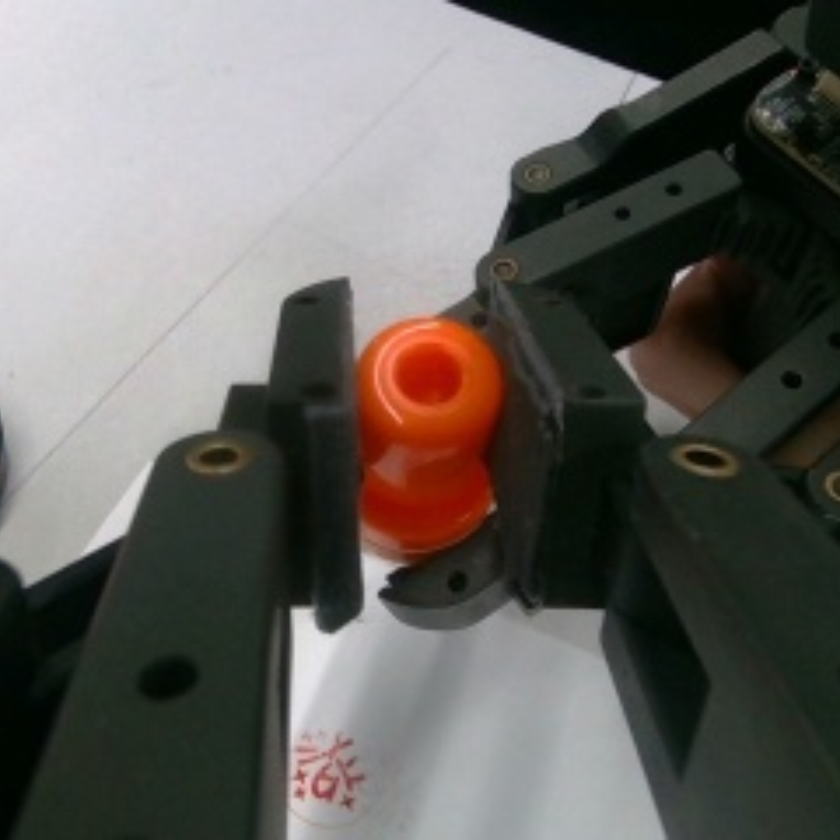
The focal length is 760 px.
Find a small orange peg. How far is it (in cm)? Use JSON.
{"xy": [425, 365], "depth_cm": 10.6}
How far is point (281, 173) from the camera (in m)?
0.292
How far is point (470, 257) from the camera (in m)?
0.282
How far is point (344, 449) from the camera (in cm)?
8.6
